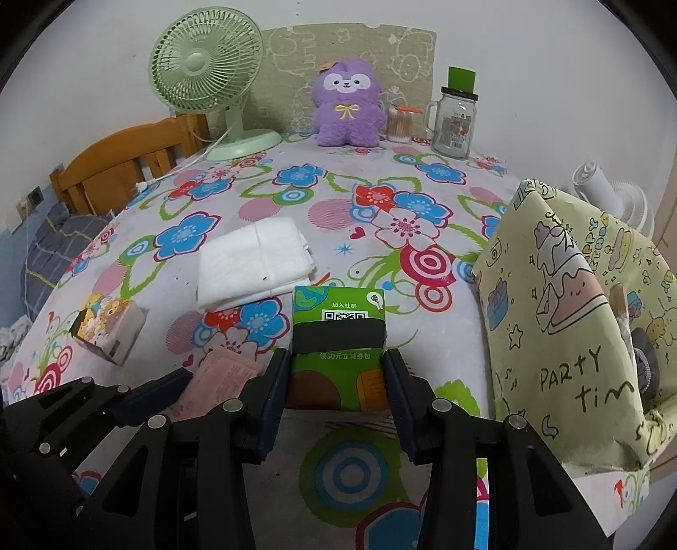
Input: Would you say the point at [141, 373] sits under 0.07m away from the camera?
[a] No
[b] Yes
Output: a
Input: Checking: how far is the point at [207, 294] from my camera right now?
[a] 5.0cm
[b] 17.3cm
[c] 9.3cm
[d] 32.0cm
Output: b
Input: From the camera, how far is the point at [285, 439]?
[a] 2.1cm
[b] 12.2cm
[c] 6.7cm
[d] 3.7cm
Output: b
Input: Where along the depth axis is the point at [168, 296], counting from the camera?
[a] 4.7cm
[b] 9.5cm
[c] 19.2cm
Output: c
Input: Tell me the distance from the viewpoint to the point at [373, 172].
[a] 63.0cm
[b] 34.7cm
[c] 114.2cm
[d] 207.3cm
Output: b
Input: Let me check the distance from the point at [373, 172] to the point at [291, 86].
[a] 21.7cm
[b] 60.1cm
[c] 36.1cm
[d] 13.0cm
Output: c
